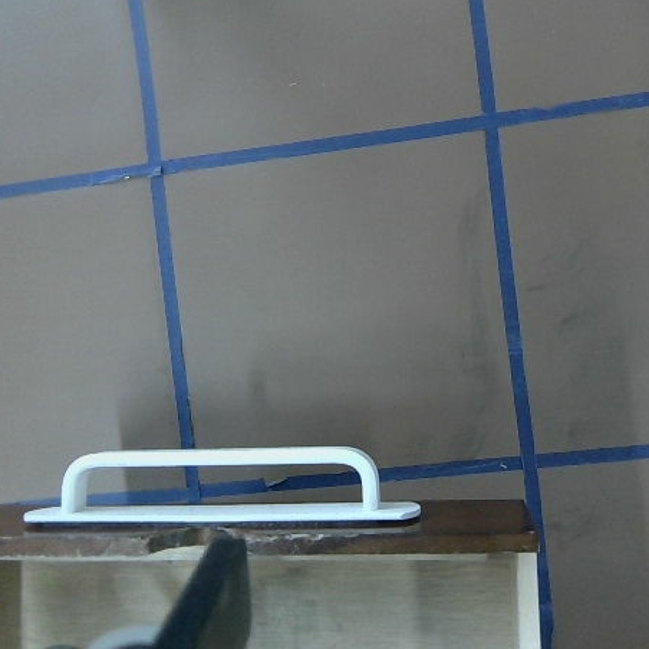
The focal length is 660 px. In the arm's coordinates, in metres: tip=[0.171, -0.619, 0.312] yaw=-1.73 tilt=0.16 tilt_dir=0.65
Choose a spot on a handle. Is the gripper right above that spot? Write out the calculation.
Handle: pixel (346, 455)
Spot straight below the gripper: (467, 394)
Offset right in the picture ≈ -0.058 m
Offset up in the picture ≈ -0.013 m
Picture right, in the arm's axes = (cos(yaw), sin(yaw)) = (cos(-1.73), sin(-1.73)) = (-0.159, -0.987)
Picture up, in the arm's axes = (-sin(yaw), cos(yaw)) = (0.987, -0.159)
Move = offset right · picture right + offset up · picture up = -0.058 · (-0.159, -0.987) + (-0.013) · (0.987, -0.159) = (-0.004, 0.059) m
New position = tip + move = (0.171, -0.619) + (-0.004, 0.059) = (0.167, -0.560) m
Length of the move = √((-0.004)² + 0.059²) = 0.059 m
Lined up (within 0.02 m)? 0.059 ≥ 0.02, so no
